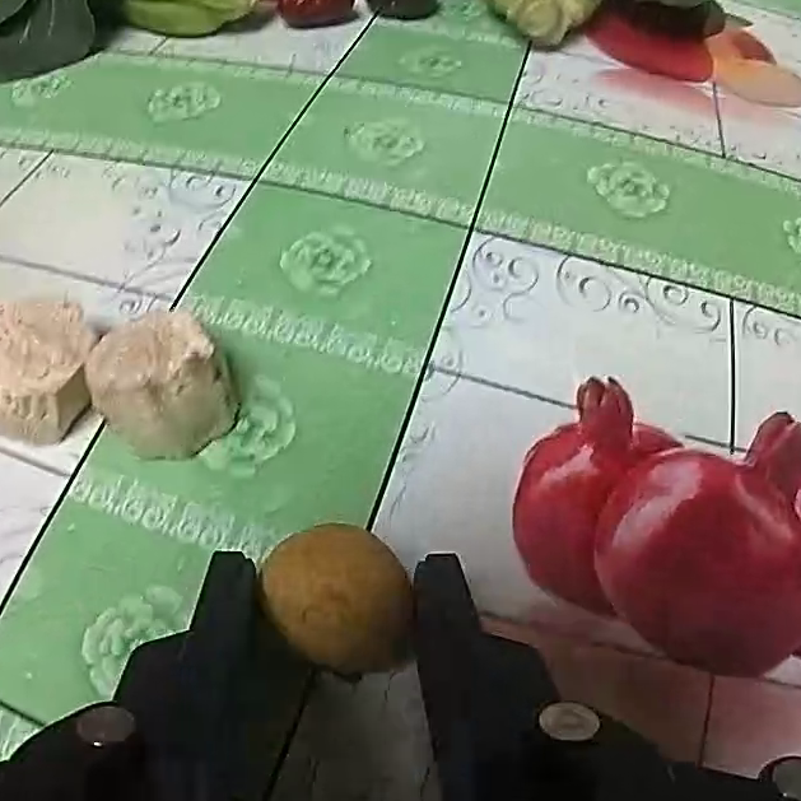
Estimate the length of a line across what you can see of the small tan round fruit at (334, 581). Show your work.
Physical size ≈ 2.5 cm
Edge pixels: (323, 523), (354, 678)
Size in pixels = sqrt((354 - 323)^2 + (678 - 523)^2) = 158 px
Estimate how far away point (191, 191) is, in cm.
20.3
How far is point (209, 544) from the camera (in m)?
0.14
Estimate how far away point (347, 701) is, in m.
0.12
